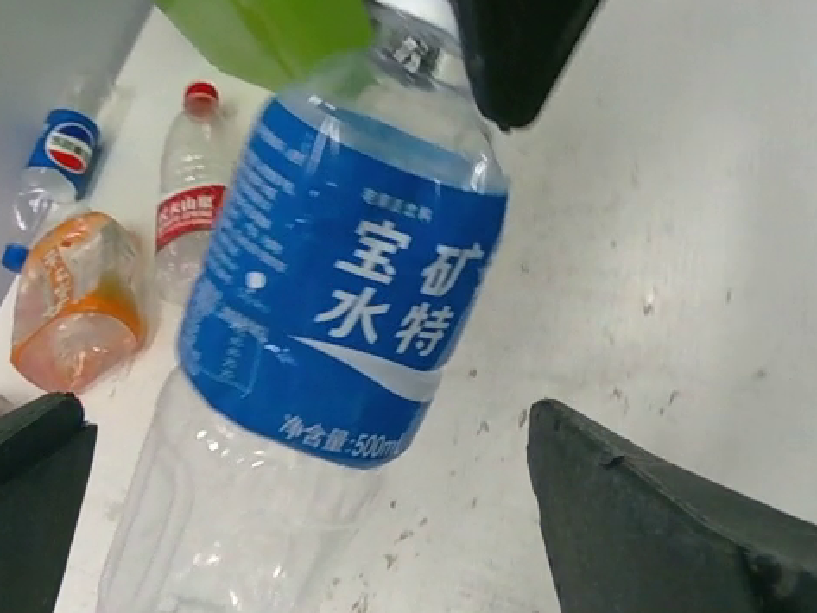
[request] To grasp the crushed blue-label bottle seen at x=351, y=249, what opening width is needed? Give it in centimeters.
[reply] 5.8
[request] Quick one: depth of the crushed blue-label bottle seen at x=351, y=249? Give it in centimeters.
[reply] 14.7
